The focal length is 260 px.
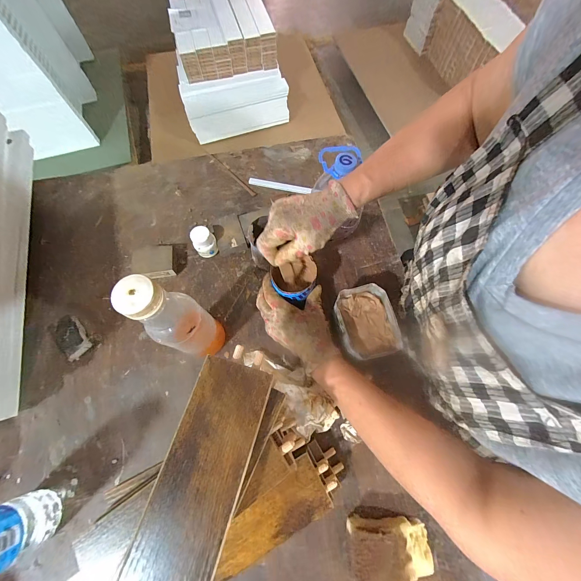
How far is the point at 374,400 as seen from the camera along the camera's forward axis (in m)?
0.304

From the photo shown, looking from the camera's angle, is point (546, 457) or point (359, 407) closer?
point (546, 457)

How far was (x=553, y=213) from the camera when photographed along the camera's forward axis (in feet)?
0.501

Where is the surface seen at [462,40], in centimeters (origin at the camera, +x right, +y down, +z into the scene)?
(95.7, -139.1, 146.5)

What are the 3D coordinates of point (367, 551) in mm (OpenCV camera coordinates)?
(87, 294, 295)

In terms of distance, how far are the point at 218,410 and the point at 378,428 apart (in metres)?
0.174

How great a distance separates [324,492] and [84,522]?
12.25 inches

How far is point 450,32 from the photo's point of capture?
147.5cm

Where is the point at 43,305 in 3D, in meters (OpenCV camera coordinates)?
(-0.419, 0.025, 0.449)

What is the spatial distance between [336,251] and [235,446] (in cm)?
35.4

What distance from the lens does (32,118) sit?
1.192 m

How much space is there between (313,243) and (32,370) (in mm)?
469

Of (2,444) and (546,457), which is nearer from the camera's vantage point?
(546,457)

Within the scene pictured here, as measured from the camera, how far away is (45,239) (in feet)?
1.630

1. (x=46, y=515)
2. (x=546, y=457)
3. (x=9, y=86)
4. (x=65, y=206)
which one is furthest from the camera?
(x=9, y=86)

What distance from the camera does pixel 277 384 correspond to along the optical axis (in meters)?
0.370

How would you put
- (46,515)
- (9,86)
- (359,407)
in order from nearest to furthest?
(359,407) → (46,515) → (9,86)

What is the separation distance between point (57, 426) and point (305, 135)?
1.738m

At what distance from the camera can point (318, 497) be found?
12.32 inches

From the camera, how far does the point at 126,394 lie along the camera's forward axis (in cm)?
39.9

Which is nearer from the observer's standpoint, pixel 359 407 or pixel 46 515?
pixel 359 407

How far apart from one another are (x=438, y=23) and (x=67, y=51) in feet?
6.840

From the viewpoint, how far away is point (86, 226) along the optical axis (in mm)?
510
